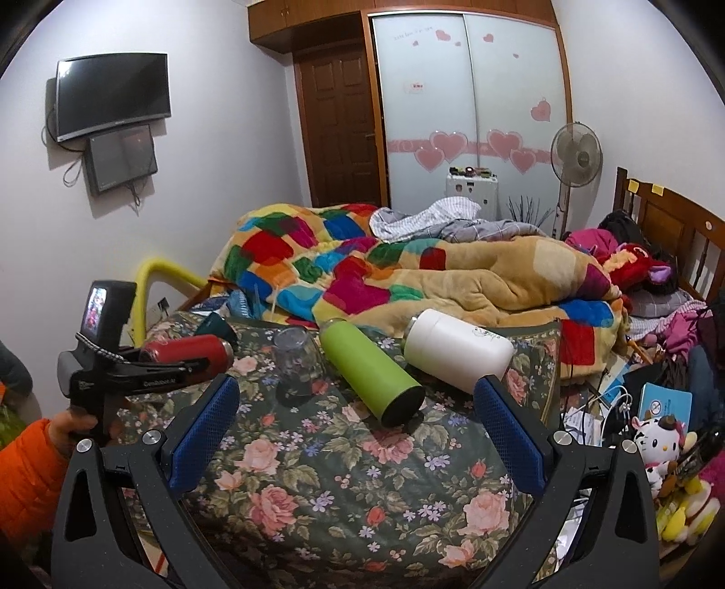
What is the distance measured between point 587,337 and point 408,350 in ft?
1.543

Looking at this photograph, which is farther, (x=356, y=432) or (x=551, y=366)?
(x=551, y=366)

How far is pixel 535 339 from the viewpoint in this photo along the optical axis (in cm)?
44.8

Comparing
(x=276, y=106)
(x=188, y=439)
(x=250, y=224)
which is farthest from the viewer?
(x=276, y=106)

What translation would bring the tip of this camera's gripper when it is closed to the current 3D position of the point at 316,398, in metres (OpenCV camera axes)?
(-0.052, 0.101, 0.242)

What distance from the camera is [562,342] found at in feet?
1.493

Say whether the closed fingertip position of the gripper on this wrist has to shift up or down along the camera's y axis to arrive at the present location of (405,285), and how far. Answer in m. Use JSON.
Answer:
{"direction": "up", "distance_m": 0.076}

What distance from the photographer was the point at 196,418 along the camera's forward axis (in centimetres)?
8.0

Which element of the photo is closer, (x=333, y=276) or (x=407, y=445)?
(x=407, y=445)

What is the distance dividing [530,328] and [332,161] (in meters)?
2.708

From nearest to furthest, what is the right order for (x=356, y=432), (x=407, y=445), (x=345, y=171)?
(x=407, y=445)
(x=356, y=432)
(x=345, y=171)

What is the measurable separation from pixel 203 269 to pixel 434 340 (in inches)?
66.86

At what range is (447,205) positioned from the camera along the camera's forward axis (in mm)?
1029

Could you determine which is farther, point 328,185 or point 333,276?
point 328,185

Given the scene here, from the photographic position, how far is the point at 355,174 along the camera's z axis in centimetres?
267.7

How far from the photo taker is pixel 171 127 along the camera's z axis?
1.153m

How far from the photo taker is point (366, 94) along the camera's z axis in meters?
2.178

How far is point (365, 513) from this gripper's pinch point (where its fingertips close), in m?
0.215

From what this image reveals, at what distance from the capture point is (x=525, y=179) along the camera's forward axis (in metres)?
1.704

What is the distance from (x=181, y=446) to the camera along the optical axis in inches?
2.62

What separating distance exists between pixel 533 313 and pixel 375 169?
2429 millimetres

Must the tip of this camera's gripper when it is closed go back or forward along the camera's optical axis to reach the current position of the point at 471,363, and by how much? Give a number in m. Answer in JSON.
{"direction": "forward", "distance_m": 0.172}

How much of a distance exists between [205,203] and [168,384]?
1.746 meters

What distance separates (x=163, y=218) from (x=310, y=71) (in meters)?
2.187

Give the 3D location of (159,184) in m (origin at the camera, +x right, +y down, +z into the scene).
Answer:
(-1.080, -0.642, 1.188)

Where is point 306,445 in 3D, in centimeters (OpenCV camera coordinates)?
(-5.9, 18.0, 31.2)

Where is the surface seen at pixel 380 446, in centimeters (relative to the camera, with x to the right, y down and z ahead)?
(3.2, 17.4, 30.0)
